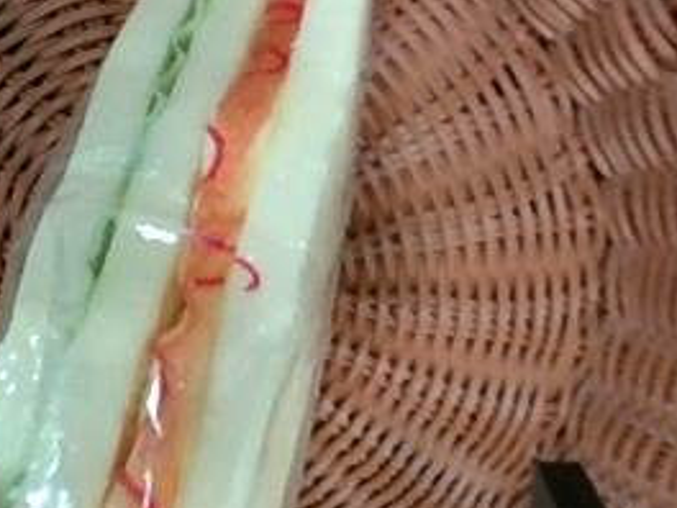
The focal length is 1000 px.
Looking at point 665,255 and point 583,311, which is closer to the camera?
point 665,255

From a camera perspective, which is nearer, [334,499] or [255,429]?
[255,429]

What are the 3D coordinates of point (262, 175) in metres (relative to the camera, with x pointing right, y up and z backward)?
(-0.014, 0.014, -0.177)

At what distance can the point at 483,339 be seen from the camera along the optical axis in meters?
0.26

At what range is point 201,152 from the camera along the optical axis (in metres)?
0.18

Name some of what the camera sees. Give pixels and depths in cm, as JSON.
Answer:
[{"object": "sandwich", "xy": [183, 311], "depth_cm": 16.5}]

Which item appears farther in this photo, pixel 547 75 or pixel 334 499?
pixel 334 499

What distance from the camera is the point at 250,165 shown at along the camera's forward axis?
177mm

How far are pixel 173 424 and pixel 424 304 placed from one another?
0.11 m

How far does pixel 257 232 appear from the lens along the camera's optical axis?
17.2cm

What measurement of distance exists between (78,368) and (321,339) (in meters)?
0.06

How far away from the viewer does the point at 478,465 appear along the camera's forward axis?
267 mm

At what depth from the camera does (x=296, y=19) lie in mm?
195

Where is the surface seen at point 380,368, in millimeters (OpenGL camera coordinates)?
(11, -29, -258)

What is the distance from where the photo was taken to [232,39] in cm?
19.0

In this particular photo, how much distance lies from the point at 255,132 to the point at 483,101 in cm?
8.2

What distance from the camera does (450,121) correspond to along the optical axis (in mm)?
241

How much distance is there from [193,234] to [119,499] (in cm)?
4.4
